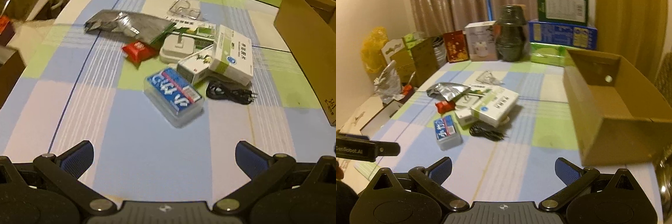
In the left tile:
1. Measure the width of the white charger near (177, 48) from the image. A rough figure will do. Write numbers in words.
Six centimetres.
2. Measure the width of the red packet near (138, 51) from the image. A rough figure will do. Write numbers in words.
Five centimetres.
